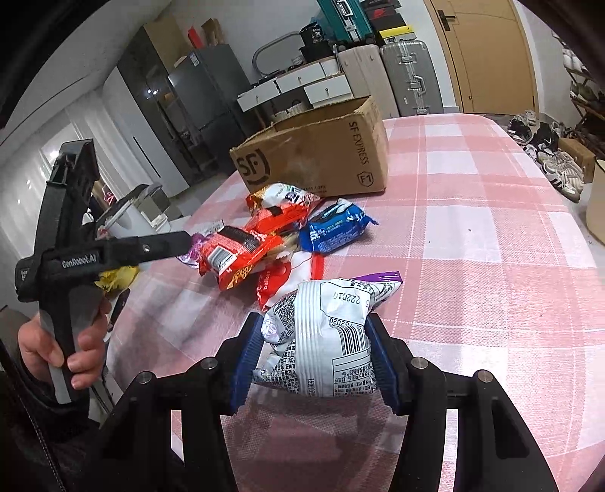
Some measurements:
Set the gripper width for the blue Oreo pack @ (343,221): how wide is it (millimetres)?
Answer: The blue Oreo pack @ (343,221): about 44 millimetres.
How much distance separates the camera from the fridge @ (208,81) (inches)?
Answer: About 70.1 inches from the camera.
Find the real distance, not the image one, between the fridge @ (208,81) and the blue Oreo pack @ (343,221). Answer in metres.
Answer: Straight line: 2.747 metres.
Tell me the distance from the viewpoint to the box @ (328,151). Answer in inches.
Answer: It's roughly 10.8 inches from the lens.
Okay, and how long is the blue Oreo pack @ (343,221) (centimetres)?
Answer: Probably 7.4 centimetres.
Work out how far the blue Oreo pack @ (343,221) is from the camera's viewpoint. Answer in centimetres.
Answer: Its depth is about 23.5 centimetres.
